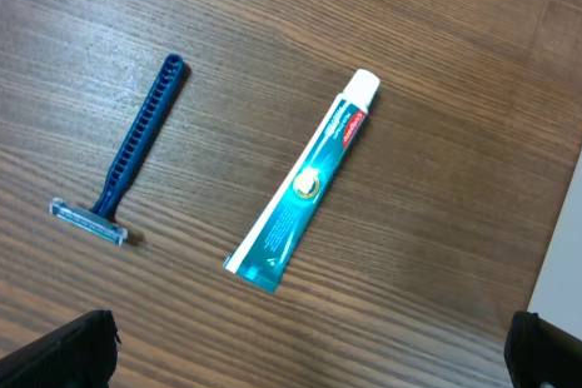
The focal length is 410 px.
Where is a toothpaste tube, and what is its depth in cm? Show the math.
Location: (255, 262)
Endpoints: (248, 279), (357, 72)
Apparent size = √((357 - 248)² + (279 - 72)²) = 234 px
Actual size ≈ 14.0 cm
Distance from the camera = focal length · actual size / apparent size = 410 · 14.0 / 234 = 24.5 cm
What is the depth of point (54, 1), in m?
0.24
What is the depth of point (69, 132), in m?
0.24
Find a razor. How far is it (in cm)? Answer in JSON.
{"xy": [94, 219], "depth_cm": 22.3}
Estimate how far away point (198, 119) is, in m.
0.25
